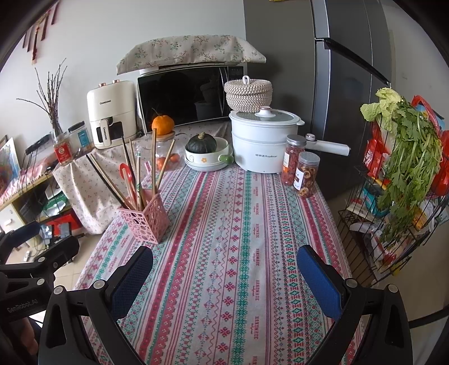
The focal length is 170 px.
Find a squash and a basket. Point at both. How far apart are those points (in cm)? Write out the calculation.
Squash: at (203, 142), depth: about 54.0 cm
Basket: at (247, 94), depth: about 47.2 cm
Difference in the image plane: about 20.0 cm
Depth difference = 54.0 - 47.2 = 6.8 cm
Total distance = sqrt(difference in the image plane^2 + depth difference^2) = sqrt(20.0^2 + 6.8^2) = 21.1 cm
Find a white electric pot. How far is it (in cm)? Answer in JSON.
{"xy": [259, 134], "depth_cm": 45.4}
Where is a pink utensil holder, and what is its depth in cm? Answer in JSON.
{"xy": [148, 225], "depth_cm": 31.7}
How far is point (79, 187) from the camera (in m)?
0.597
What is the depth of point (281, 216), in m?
0.409
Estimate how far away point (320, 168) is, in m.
0.677
